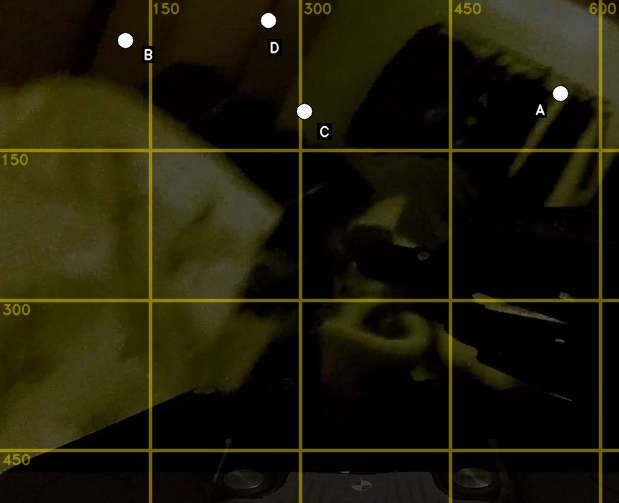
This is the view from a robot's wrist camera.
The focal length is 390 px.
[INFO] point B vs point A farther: Point A.
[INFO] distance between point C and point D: 101 cm.
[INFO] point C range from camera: 256 cm.
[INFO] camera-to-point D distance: 157 cm.
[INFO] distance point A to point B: 205 cm.
